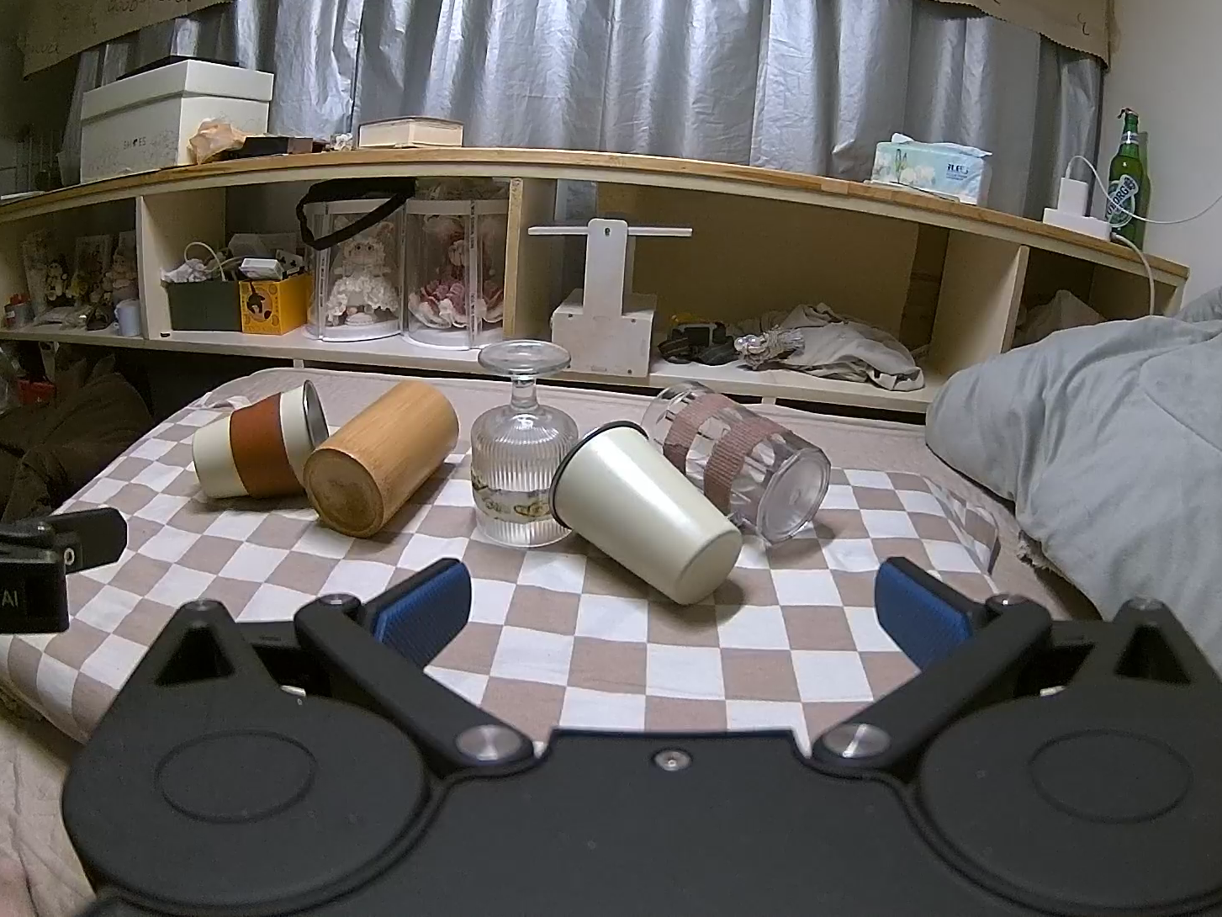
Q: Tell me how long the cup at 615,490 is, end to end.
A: 12.0 centimeters
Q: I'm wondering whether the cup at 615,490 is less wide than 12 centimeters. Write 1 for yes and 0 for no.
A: 1
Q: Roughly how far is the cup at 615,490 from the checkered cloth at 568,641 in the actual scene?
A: 9.3 centimeters
